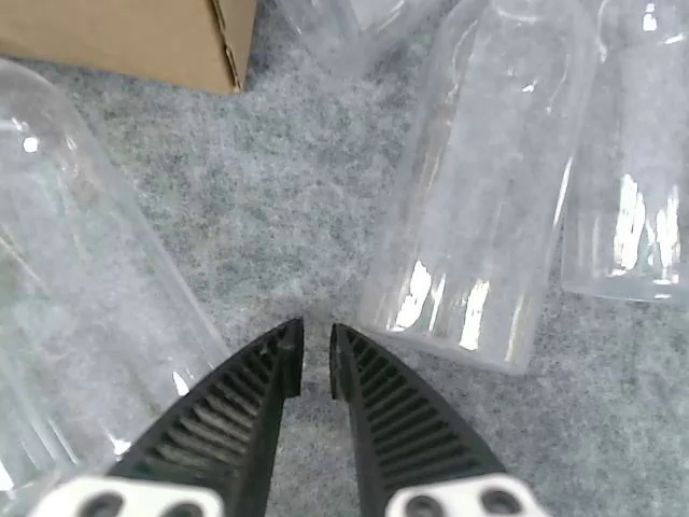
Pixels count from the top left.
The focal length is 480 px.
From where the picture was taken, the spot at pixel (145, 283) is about 0.140 metres away.
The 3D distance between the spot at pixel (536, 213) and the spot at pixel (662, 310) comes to 0.051 metres.
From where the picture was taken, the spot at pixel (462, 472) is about 0.084 metres away.
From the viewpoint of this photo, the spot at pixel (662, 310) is 0.156 metres away.
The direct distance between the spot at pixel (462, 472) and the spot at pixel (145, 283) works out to 0.101 metres.
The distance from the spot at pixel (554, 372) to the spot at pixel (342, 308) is 0.069 metres.
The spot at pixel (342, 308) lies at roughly 0.145 metres from the camera.
